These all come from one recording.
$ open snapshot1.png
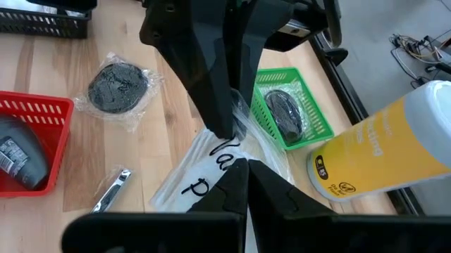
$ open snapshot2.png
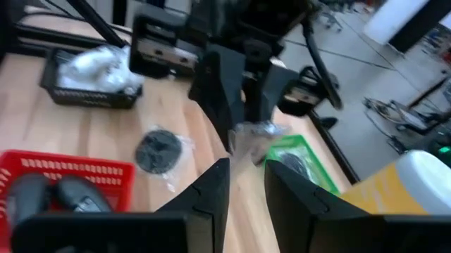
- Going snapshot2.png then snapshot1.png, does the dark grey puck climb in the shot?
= yes
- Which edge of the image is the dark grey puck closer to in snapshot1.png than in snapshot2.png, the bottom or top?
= top
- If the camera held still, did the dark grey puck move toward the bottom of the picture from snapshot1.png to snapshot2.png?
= yes
